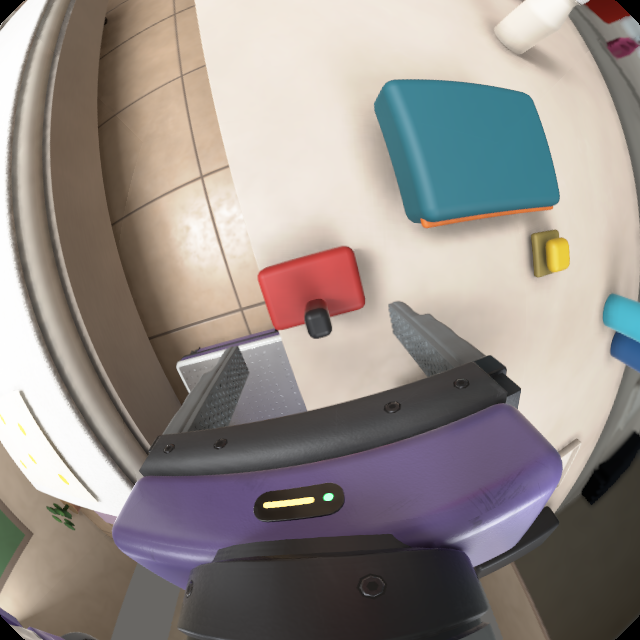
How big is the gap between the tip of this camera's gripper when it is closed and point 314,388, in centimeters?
14.2

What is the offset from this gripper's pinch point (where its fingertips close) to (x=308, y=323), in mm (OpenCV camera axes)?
(-5, -12, -4)

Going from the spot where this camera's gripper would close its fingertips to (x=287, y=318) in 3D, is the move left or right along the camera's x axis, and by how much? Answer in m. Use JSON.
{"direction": "left", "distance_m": 0.026}

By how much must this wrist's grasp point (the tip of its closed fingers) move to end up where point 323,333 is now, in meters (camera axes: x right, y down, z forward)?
(0.005, -0.005, -0.002)

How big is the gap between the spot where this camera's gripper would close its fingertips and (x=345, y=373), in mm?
133

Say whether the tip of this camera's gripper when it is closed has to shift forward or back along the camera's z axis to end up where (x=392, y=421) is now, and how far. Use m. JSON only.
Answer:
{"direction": "back", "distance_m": 0.125}

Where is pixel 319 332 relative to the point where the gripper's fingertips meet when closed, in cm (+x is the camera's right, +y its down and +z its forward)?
(0.3, -0.6, -0.3)

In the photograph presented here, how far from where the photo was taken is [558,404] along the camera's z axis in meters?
0.36

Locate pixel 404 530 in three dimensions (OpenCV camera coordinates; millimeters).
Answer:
(14, 35, 33)

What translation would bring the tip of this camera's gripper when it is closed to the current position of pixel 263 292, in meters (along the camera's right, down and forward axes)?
(-0.047, -0.039, 0.044)

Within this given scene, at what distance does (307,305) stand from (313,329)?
0.03 metres

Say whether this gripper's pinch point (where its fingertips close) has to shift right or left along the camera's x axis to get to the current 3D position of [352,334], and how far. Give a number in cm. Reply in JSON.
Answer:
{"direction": "right", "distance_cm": 3.9}

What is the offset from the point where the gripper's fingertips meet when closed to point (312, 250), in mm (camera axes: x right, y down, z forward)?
(-5, -85, 75)

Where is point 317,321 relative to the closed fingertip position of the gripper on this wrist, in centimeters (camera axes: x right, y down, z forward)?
(0.1, -1.3, -0.5)

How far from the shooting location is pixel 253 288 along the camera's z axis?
106.1cm

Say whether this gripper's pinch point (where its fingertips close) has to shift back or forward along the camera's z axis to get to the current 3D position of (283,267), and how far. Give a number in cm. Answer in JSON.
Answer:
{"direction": "forward", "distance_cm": 3.7}

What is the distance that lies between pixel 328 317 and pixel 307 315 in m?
0.01

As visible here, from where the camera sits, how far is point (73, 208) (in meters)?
0.56

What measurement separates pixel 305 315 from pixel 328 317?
0.053 ft

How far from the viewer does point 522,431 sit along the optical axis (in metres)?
0.04
